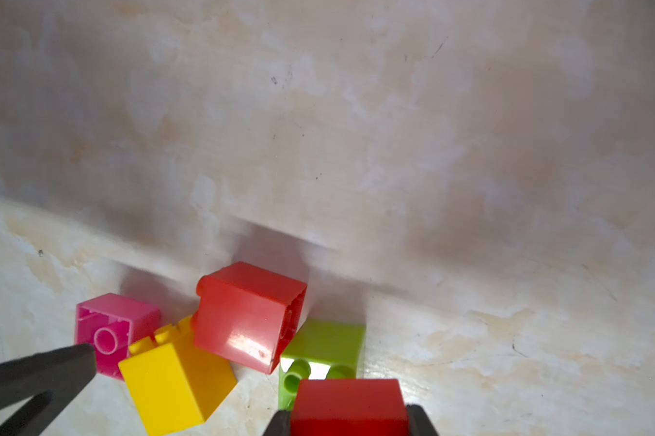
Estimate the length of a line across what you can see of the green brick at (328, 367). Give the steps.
Actual span ≈ 3.2 cm
Edge pixels: (281, 362), (357, 371)
Apparent span = √((357 − 281)² + (371 − 362)²) = 77 px
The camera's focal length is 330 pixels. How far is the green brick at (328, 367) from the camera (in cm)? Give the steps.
Depth = focal length × actual span ÷ apparent span = 330 × 3.2 ÷ 77 = 13.7 cm
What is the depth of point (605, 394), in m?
0.153
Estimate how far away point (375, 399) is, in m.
0.093
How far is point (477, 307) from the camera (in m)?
0.157
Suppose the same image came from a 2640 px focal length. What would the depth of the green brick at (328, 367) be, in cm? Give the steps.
Depth = focal length × actual span ÷ apparent span = 2640 × 3.2 ÷ 77 = 109.7 cm
